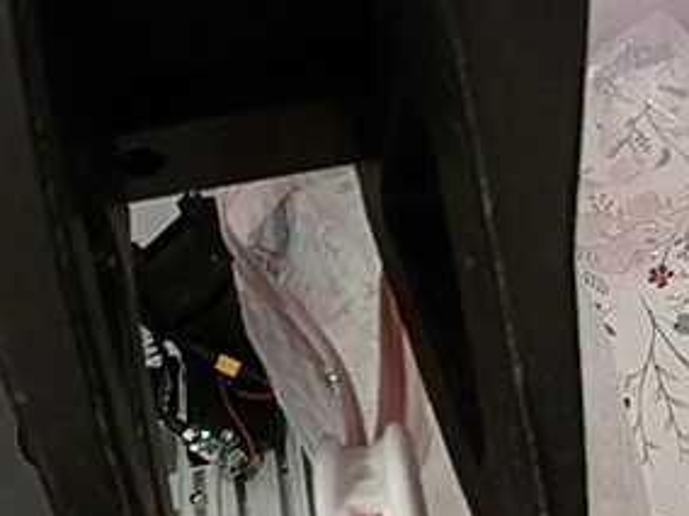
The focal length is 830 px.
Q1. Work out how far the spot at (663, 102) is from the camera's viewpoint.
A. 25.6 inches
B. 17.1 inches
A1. A.

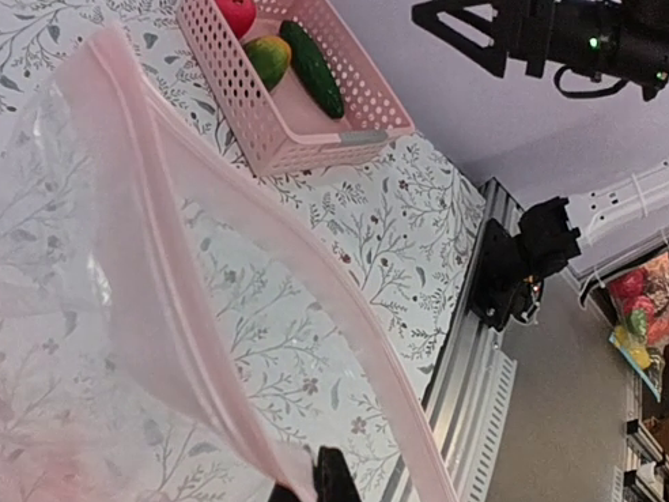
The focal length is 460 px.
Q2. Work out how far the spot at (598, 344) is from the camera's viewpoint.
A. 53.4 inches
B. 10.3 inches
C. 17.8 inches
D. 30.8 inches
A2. D.

